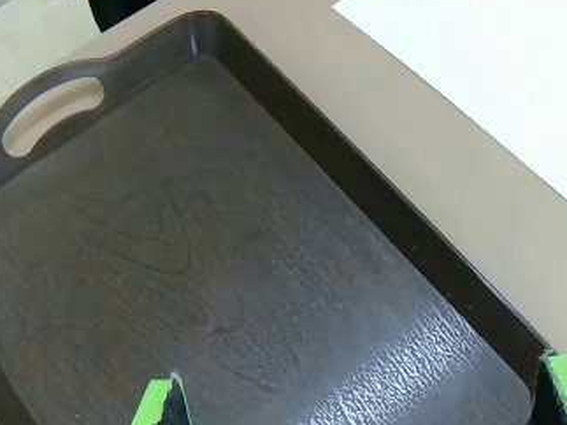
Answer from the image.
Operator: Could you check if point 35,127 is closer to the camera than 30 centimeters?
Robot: no
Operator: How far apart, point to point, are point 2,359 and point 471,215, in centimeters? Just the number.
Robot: 32.8
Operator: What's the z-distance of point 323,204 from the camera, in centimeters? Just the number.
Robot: 42.0
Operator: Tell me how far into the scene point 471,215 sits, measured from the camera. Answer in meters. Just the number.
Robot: 0.423
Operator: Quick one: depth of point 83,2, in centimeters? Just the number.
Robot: 155.8
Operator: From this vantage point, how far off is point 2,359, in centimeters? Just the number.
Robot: 37.9
